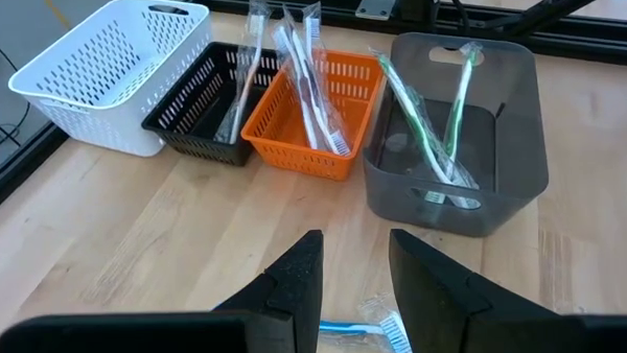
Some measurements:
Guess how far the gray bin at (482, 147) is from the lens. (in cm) 35.9
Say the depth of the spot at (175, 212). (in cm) 34.5
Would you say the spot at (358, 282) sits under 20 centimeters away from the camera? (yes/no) no
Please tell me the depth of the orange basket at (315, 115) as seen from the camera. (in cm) 35.5
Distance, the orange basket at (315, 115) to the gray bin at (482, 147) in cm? 18.3
